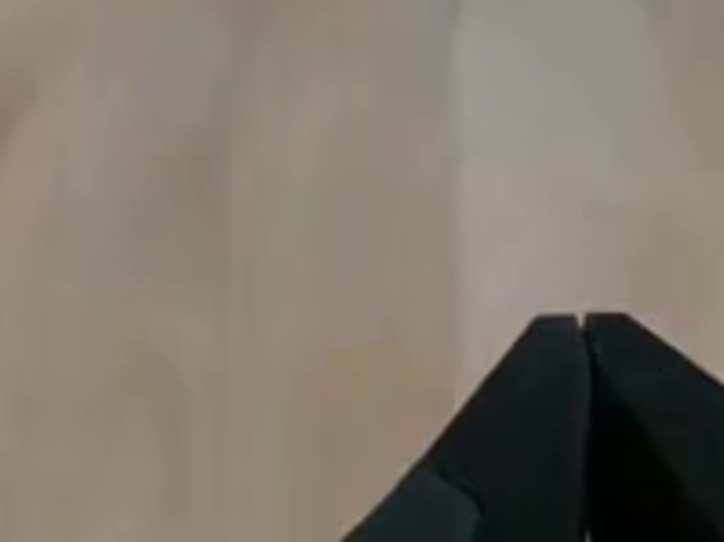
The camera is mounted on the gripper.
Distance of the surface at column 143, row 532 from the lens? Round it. approximately 11 inches
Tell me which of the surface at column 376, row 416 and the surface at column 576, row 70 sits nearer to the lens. the surface at column 376, row 416
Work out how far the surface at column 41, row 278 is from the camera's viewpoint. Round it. approximately 13 inches
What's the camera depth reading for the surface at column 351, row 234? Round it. approximately 14 inches
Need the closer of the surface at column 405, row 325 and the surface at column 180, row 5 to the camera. the surface at column 405, row 325
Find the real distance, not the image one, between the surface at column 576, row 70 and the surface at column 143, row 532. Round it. approximately 11 inches
